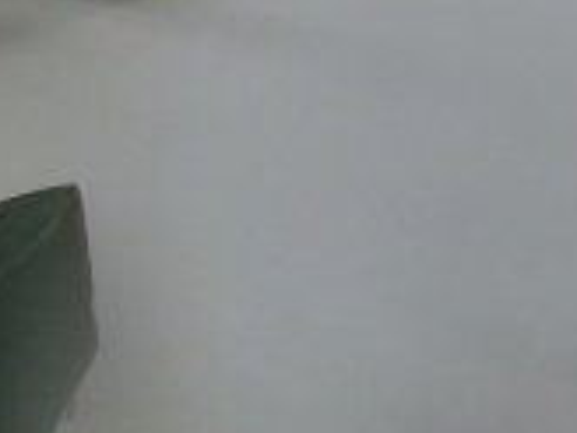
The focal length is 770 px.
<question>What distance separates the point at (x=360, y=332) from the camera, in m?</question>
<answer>0.199 m.</answer>
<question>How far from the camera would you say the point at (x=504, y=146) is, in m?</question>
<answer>0.250 m.</answer>
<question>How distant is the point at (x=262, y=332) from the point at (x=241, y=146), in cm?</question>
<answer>9.1 cm.</answer>
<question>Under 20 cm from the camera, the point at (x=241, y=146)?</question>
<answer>No.</answer>
